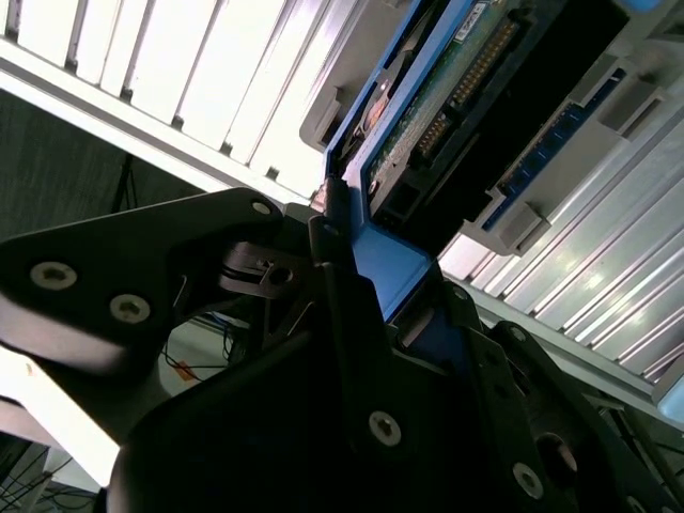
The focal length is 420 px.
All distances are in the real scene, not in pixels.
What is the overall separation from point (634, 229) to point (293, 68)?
0.307 meters

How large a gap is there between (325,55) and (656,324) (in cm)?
39.7

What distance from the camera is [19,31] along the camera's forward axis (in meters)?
0.285

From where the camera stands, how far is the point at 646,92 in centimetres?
27.6

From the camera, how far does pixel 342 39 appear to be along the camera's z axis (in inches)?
11.18

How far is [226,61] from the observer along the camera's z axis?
0.293 meters

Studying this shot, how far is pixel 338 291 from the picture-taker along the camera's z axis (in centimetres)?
8.9

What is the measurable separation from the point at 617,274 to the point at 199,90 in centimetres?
38.4

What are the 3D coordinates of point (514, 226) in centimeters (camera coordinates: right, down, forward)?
(13.9, -2.2, 33.7)

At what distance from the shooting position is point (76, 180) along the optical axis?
1.184m

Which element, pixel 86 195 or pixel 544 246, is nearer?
pixel 544 246

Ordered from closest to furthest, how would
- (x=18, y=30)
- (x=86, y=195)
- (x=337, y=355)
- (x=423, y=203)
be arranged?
(x=337, y=355) < (x=423, y=203) < (x=18, y=30) < (x=86, y=195)

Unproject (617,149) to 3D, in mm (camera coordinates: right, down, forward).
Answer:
(210, -80, 318)

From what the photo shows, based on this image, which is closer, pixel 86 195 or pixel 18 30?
pixel 18 30

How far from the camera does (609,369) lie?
44.0cm

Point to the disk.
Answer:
(444, 102)

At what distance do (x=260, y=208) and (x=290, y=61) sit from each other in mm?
220

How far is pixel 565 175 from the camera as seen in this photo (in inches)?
12.71
